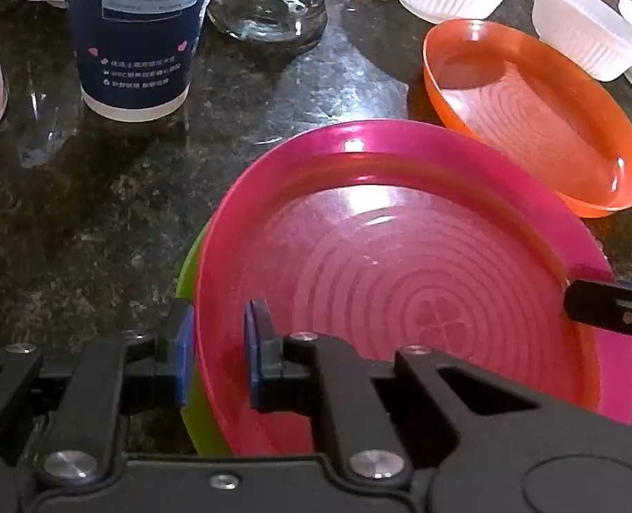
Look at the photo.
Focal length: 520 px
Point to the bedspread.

Not in this picture

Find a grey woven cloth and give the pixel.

Grey woven cloth not found

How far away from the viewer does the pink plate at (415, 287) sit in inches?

~8.1 inches

